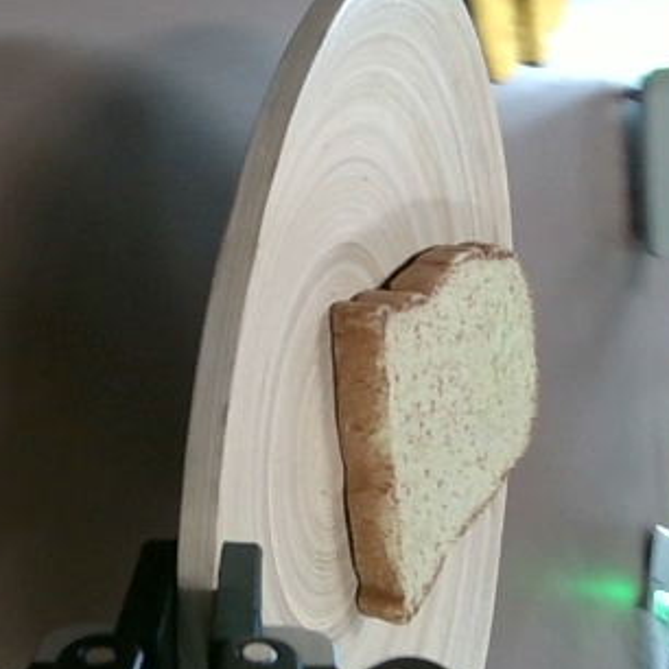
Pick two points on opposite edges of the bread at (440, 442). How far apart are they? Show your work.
Real span ≈ 10.9 cm
Opposite edges: (426, 253), (449, 549)
Apparent span = √((449 - 426)² + (549 - 253)²) = 297 px
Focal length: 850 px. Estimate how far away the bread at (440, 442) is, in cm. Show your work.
Depth = focal length × real span / apparent span = 850 × 10.9 / 297 = 31.2 cm
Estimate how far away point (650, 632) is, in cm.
114.9
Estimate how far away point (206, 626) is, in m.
0.143
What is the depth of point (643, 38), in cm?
119.2
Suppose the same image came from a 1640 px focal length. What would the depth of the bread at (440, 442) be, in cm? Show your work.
Depth = focal length × real span / apparent span = 1640 × 10.9 / 297 = 60.2 cm
